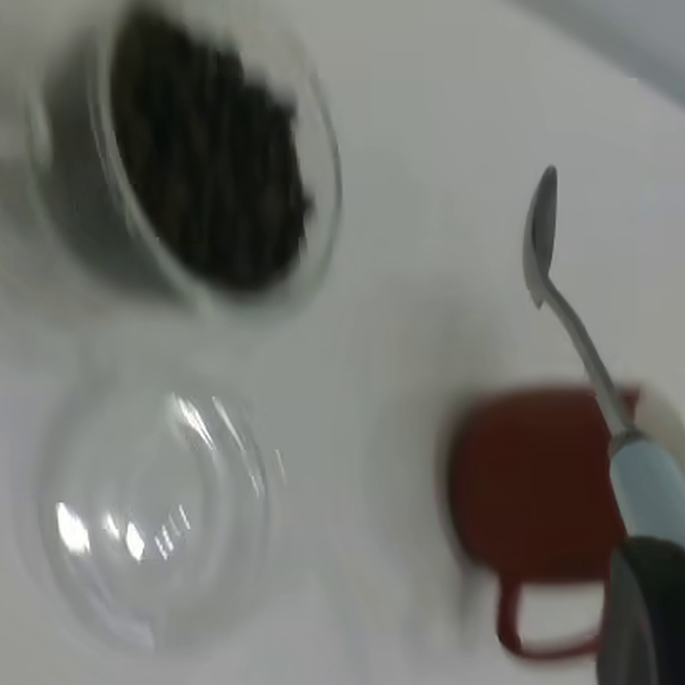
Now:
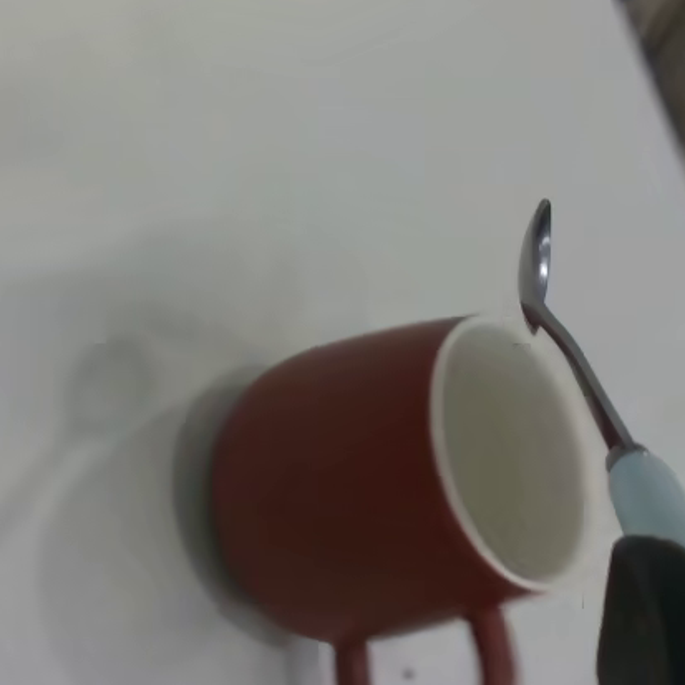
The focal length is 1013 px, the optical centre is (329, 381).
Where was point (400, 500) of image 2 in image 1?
[603, 478]
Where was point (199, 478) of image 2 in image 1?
[455, 445]
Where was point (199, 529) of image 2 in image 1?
[446, 475]
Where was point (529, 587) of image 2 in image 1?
hidden
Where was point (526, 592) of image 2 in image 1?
hidden
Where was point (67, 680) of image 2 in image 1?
[365, 510]
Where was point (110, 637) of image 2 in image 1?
[389, 502]
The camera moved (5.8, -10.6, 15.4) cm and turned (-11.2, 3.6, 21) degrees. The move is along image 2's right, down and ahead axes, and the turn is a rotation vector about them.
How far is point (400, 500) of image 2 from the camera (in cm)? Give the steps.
Same point in image 1: (603, 478)
Lens distortion: small
Without the rotation = (603, 478) rotated by (11.2, -3.6, -21) degrees = (520, 191)
Parallax in y = 191 − 500 = -309 px
Pixels from centre = 191 − 381 = -190 px
Depth = (focal length × move down − pixels from centre × move ahead) ÷ parallax = (1013 × (-10.6) − (-190) × 15.4) ÷ (-309) = (-10737.8 − (-2926)) ÷ (-309) = -7811.8 ÷ (-309) = 25.3 cm
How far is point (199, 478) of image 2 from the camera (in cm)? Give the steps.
Same point in image 1: (455, 445)
Lens distortion: small
Without the rotation = (455, 445) rotated by (11.2, -3.6, -21) degrees = (371, 212)
Parallax in y = 212 − 478 = -266 px
Pixels from centre = 212 − 381 = -169 px
Depth = (focal length × move down − pixels from centre × move ahead) ÷ parallax = (1013 × (-10.6) − (-169) × 15.4) ÷ (-266) = (-10737.8 − (-2602.6)) ÷ (-266) = -8135.2 ÷ (-266) = 30.6 cm
